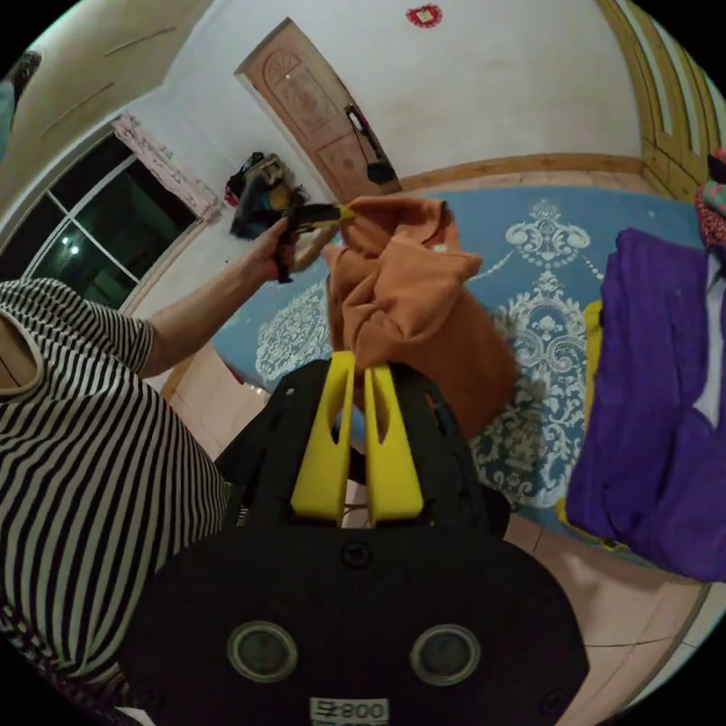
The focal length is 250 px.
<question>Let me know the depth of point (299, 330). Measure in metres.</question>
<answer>0.99 metres.</answer>
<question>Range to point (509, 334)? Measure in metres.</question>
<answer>0.56 metres from the camera.</answer>
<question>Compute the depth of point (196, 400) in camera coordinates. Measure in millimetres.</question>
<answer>Roughly 2597 millimetres from the viewpoint.</answer>
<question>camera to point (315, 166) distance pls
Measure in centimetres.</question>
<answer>Looks like 309 centimetres.</answer>
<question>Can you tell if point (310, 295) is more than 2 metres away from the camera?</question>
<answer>no</answer>
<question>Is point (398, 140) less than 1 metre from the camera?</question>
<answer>no</answer>
